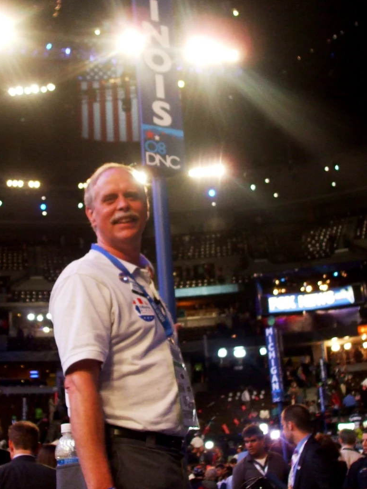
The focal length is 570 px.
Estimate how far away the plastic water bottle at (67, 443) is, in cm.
179.9
